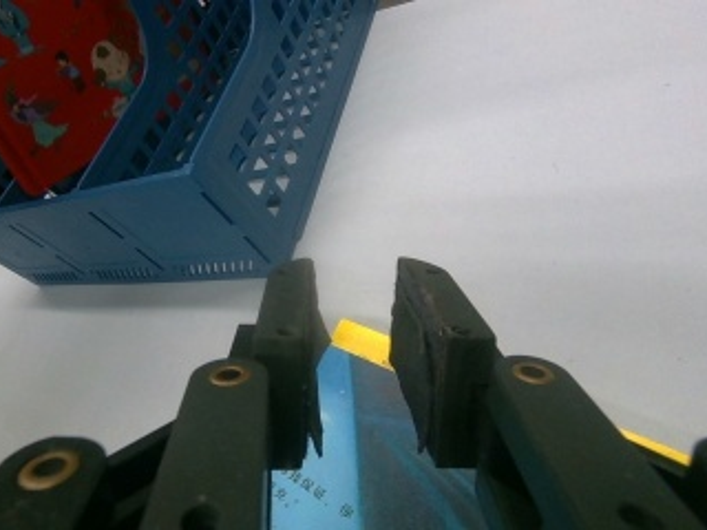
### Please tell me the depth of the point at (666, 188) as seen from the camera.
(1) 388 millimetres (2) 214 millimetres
2

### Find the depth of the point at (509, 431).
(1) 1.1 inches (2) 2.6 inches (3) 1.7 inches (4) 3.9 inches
2

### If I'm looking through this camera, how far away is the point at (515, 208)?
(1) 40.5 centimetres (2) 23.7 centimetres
2

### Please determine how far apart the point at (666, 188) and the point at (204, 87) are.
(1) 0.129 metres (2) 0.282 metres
2

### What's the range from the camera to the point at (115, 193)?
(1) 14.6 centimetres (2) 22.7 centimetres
2

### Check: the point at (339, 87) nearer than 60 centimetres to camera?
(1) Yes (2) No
1

